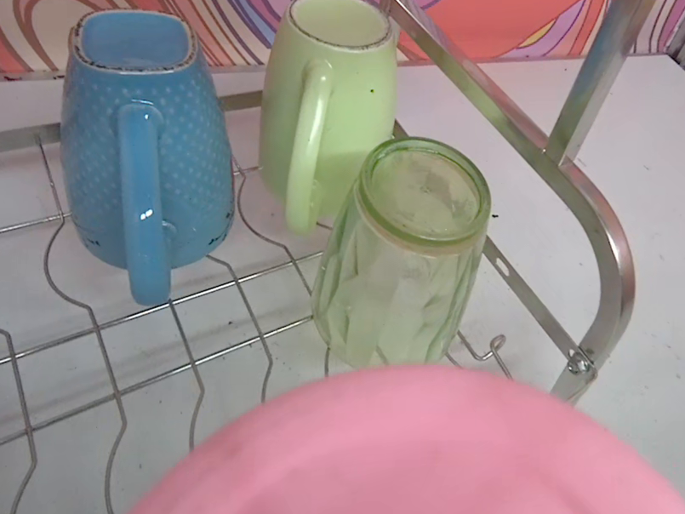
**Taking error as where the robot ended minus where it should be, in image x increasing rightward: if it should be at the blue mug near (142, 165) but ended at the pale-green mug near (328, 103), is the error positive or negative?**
positive

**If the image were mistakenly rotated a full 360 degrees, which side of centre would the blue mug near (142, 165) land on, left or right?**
left

